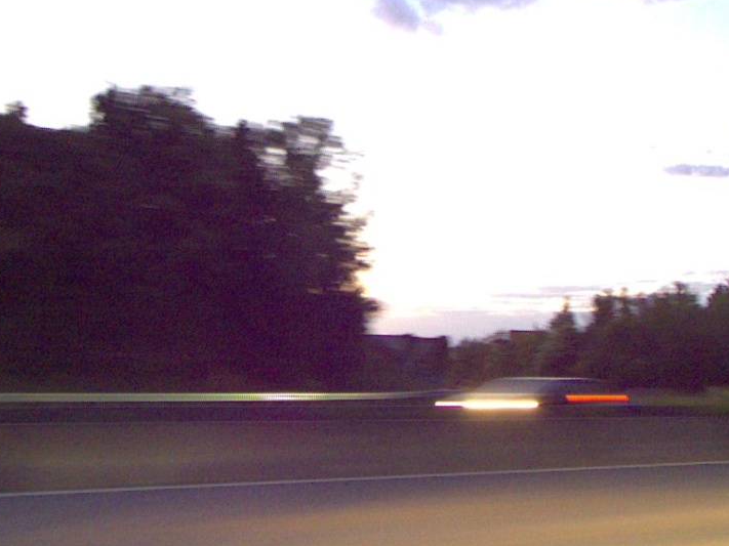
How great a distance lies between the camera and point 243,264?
46088mm

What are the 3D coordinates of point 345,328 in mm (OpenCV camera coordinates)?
(-1047, 2884, 53997)

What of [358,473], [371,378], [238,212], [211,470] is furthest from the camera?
[371,378]

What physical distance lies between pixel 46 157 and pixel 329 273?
17.5 metres

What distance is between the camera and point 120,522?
32.2ft

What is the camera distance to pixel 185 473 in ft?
44.8

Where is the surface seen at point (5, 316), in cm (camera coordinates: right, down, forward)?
(-1371, 158, 3816)

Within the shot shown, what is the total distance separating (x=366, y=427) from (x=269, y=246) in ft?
107

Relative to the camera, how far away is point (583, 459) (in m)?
17.6

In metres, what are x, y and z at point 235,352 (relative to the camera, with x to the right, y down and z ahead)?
(-6.19, 3.69, 47.82)

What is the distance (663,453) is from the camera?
1872 cm

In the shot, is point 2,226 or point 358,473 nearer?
point 358,473

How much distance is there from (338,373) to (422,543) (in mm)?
45553

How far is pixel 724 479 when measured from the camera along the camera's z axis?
49.4 feet

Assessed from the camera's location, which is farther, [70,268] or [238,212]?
[238,212]

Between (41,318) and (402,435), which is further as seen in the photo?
(41,318)

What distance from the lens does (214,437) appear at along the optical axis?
14072 millimetres

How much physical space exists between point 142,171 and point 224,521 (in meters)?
36.8

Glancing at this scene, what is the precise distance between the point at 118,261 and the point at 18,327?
4.90 metres

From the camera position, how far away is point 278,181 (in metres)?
49.2

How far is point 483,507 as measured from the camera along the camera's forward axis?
11482mm

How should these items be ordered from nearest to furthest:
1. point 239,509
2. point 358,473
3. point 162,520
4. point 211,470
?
point 162,520 < point 239,509 < point 211,470 < point 358,473

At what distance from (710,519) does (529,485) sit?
11.3ft
